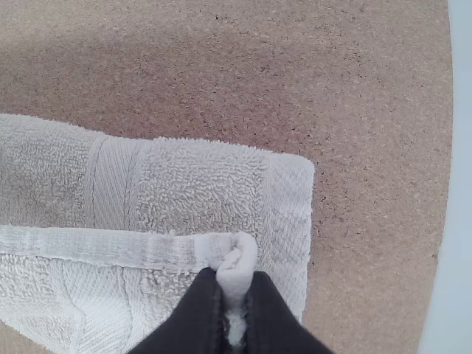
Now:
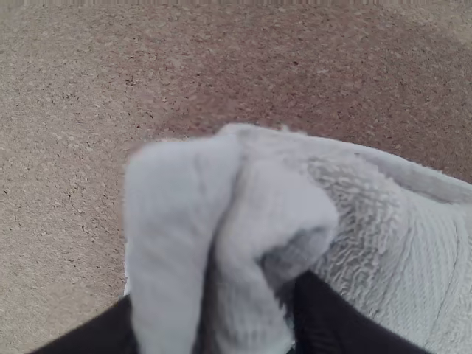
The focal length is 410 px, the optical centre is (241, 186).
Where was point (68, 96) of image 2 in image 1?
out of view
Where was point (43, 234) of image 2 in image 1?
out of view
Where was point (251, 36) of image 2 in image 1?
out of view
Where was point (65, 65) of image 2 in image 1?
out of view
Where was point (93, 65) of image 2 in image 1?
out of view
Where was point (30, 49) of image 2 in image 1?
out of view
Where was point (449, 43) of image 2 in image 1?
out of view
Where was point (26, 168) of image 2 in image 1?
out of view
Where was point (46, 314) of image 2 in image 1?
out of view
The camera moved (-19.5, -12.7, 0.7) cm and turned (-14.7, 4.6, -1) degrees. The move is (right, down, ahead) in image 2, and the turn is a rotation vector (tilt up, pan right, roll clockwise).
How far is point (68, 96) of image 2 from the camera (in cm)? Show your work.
Same point in image 1: out of view, so can't triangulate
Depth ≈ 12.2 cm
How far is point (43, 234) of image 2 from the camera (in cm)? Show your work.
Same point in image 1: out of view, so can't triangulate
Depth ≈ 13.2 cm
